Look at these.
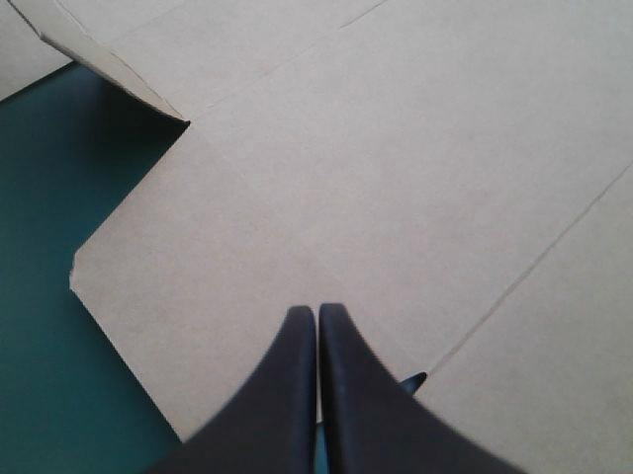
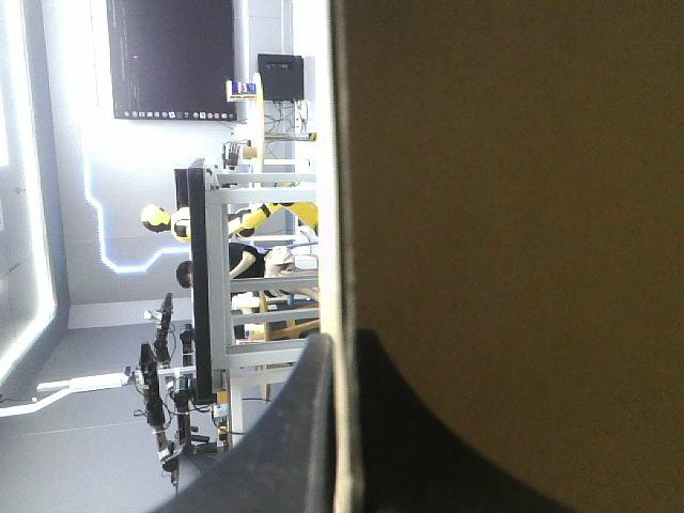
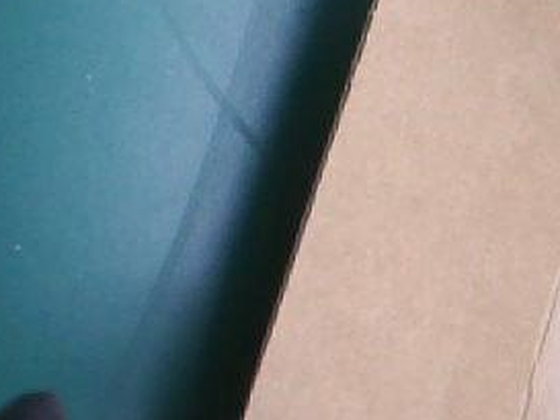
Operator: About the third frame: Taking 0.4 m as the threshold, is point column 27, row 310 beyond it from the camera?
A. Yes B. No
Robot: B. No
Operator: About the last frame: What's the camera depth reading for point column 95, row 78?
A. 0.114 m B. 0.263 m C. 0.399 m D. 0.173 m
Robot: B. 0.263 m
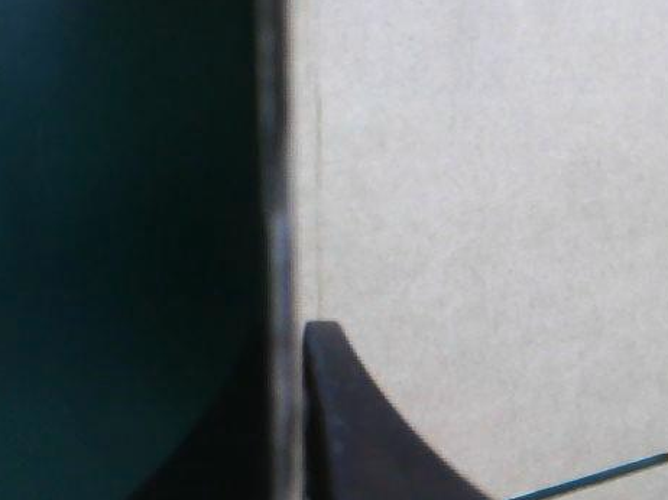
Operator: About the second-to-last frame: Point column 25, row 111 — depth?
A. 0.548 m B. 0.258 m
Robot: B. 0.258 m
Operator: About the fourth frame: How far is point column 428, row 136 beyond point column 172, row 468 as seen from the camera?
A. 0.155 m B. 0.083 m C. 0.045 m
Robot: B. 0.083 m
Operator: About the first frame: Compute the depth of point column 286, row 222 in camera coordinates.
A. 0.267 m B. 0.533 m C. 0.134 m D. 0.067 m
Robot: A. 0.267 m
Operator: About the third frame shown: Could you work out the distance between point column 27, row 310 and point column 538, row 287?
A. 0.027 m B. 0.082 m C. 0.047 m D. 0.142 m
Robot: D. 0.142 m
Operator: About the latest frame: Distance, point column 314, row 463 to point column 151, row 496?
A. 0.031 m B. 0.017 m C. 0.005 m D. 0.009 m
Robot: A. 0.031 m
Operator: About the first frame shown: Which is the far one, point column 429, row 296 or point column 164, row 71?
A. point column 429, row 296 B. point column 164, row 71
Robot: B. point column 164, row 71
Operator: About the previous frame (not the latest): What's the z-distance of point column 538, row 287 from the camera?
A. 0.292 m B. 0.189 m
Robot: A. 0.292 m
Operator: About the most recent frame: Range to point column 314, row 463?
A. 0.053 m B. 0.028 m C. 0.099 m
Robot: C. 0.099 m
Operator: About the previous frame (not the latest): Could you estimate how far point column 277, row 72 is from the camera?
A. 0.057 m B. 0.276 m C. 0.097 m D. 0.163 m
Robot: B. 0.276 m
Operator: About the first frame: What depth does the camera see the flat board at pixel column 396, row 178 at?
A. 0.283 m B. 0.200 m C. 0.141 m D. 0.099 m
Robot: A. 0.283 m
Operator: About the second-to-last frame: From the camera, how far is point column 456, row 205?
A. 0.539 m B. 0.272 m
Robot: B. 0.272 m
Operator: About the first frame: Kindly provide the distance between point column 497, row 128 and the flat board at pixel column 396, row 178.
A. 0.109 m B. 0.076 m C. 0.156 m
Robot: B. 0.076 m
